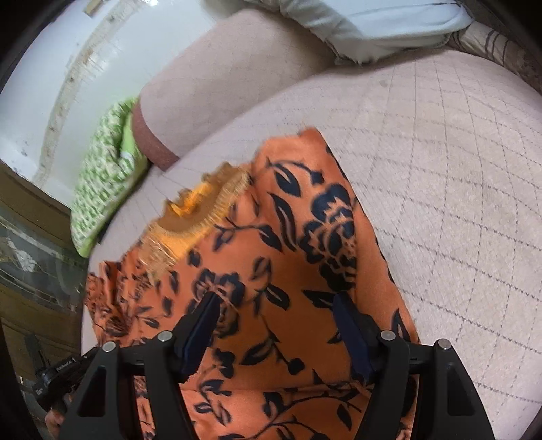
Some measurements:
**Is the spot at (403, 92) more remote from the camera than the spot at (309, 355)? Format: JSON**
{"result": true}

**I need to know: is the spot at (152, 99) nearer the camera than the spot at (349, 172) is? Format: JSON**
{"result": false}

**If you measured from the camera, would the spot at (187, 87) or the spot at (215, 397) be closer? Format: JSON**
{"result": "spot at (215, 397)"}

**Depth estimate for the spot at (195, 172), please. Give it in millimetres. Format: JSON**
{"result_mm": 330}

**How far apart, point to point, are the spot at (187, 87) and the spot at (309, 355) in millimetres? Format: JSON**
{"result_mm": 493}

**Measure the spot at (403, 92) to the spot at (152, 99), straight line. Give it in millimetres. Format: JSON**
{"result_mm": 502}

